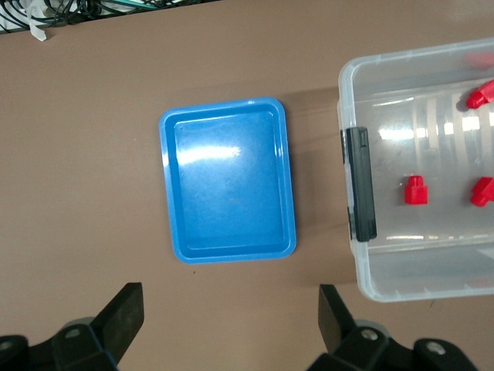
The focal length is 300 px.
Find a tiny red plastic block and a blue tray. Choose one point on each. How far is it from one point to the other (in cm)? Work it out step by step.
Tiny red plastic block: at (415, 189), depth ≈ 57.9 cm
Blue tray: at (225, 150), depth ≈ 64.4 cm
Gap across the image ≈ 38.4 cm
Depth gap = 64.4 − 57.9 = 6.5 cm
Straight-line distance = √(gap across the image² + depth gap²) = √(38.4² + 6.5²) = 38.9 cm
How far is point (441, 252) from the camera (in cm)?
61.0
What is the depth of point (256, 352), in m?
0.676
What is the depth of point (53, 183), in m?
0.685
